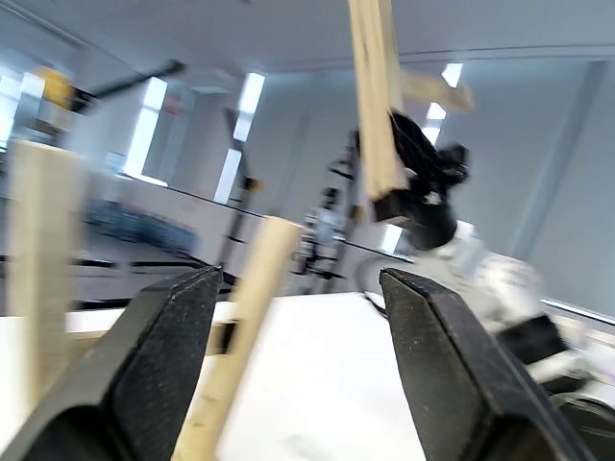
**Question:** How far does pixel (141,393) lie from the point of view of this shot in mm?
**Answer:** About 56 mm

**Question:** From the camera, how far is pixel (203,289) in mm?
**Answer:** About 86 mm

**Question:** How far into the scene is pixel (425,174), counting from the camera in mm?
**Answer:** About 298 mm

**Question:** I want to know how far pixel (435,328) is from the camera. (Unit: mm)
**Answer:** About 64 mm

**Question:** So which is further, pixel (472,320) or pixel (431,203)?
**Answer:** Pixel (431,203)

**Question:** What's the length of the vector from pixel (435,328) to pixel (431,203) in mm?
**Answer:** About 270 mm

